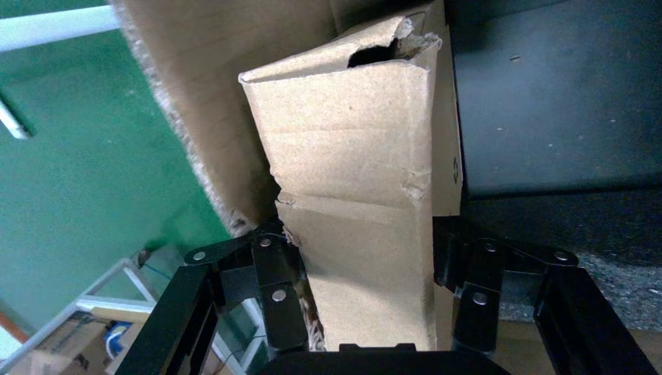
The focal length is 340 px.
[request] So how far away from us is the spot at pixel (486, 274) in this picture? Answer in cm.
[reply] Roughly 10.5 centimetres.
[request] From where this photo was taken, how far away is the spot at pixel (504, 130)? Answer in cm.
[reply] About 30.2 centimetres.
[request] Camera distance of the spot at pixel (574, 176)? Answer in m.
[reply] I'd say 0.303 metres.
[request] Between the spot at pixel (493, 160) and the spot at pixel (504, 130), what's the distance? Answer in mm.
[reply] They're about 31 millimetres apart.
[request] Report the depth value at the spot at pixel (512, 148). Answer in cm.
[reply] The spot at pixel (512, 148) sits about 30.8 centimetres away.
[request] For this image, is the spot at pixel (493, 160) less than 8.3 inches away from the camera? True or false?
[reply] false
